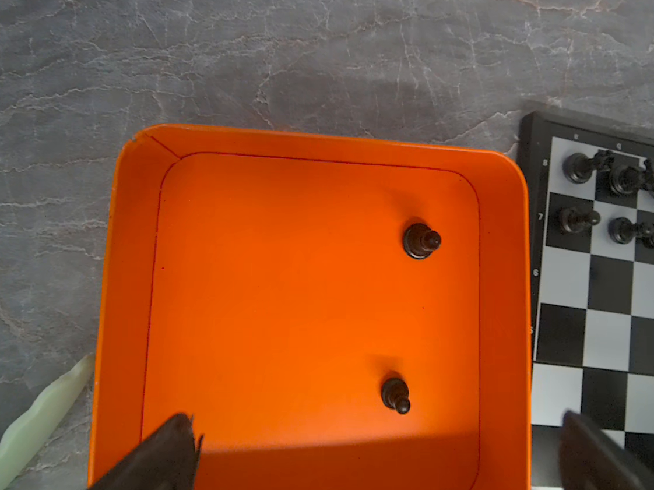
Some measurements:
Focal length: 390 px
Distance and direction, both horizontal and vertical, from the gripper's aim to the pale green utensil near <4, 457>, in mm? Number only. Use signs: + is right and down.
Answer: -152, 69
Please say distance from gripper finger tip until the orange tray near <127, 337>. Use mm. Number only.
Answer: 137
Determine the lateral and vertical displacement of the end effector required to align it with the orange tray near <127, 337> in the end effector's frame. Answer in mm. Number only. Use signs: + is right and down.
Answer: -110, 38
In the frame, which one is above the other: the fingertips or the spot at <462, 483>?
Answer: the fingertips
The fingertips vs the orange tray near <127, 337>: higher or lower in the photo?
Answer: lower
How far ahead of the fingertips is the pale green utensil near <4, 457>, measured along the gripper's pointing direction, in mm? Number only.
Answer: 41
